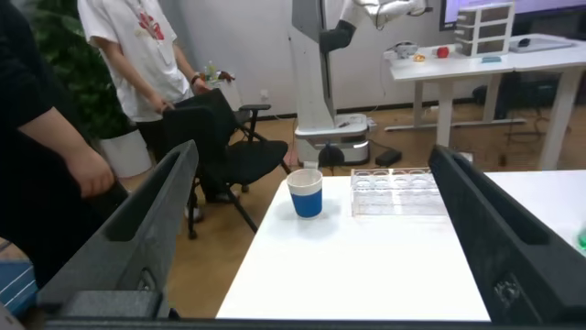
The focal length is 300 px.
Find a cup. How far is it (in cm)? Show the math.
Position in the image: (304, 180)
Edges: (304, 169), (304, 217)
Span in pixels = 217 - 169 = 48 px
Real span ≈ 10.7 cm
Depth = focal length × real span / span in pixels = 300 × 10.7 / 48 = 66.9 cm
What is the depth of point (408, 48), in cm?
231.5
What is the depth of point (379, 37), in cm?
318.4
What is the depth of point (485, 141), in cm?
236.1
